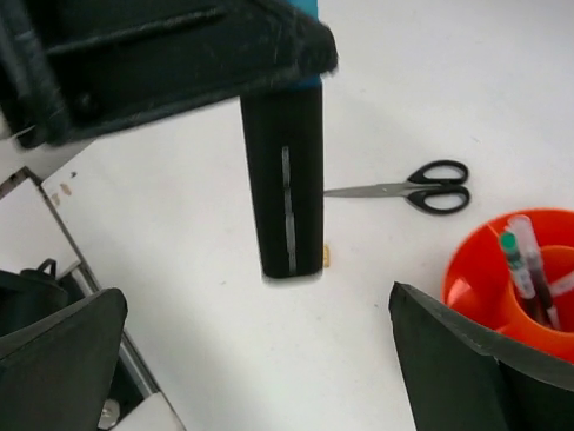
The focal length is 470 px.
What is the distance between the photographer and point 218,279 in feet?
1.65

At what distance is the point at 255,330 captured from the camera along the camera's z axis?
46.3cm

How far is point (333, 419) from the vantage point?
0.40 metres

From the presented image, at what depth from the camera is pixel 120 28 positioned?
0.13 meters

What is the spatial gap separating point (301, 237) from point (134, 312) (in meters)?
0.39

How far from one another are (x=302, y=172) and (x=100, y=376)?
9.0cm

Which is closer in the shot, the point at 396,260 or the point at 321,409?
the point at 321,409

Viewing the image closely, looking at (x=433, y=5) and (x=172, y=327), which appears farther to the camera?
(x=433, y=5)

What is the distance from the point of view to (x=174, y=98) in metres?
0.14

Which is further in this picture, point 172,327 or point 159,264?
point 159,264

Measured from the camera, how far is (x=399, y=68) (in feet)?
1.93

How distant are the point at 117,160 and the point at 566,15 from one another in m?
0.59

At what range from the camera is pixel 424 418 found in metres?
0.12

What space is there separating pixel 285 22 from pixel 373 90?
46.8 centimetres

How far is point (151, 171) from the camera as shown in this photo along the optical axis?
1.997ft

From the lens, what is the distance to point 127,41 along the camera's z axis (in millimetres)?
128

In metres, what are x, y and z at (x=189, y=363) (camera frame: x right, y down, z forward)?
(-0.099, 0.150, 0.462)

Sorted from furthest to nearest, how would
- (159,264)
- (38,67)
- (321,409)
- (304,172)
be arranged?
(159,264) > (321,409) > (304,172) > (38,67)

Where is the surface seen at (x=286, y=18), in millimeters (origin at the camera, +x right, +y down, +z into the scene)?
(0, -57, 138)

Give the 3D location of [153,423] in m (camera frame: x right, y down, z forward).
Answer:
(-0.130, 0.202, 0.439)

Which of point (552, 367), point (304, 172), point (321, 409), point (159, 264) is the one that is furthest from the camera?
point (159, 264)
